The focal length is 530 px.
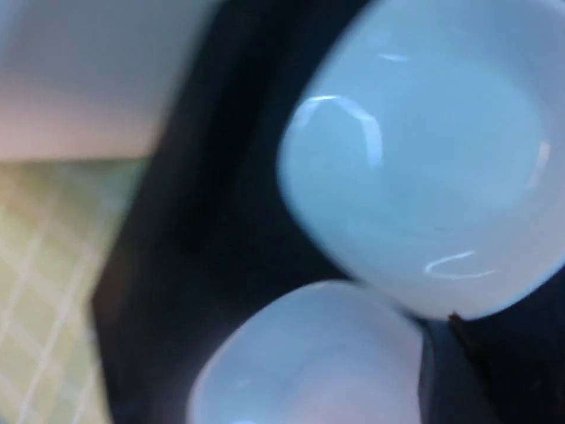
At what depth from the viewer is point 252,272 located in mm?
293

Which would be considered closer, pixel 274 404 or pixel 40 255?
pixel 274 404

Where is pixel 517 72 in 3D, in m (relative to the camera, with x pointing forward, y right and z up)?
(0.217, 0.097, 0.058)

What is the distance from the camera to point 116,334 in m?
0.300

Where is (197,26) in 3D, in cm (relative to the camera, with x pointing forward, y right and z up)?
(29.3, -4.5, 10.0)

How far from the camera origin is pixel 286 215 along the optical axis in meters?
0.285

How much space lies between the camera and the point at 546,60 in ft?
0.674

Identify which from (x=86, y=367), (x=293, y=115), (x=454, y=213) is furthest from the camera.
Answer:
(x=86, y=367)

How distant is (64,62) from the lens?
234 mm

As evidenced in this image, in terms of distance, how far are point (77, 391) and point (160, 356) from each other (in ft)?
0.259

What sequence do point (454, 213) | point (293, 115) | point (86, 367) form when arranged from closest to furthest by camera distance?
1. point (454, 213)
2. point (293, 115)
3. point (86, 367)

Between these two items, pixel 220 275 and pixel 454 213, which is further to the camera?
pixel 220 275

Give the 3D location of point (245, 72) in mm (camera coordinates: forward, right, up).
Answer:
(281, -19, 72)

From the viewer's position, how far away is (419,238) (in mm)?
235

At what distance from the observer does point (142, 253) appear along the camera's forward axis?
0.296m

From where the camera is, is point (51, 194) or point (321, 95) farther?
point (51, 194)

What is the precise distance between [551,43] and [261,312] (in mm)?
170

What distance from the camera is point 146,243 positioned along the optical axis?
295 millimetres

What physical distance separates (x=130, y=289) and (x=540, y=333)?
0.674 ft

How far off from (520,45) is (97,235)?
0.276 m

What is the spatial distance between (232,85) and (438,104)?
10.5cm

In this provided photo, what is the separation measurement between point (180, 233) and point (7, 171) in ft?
0.651

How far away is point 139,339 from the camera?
30.6 centimetres
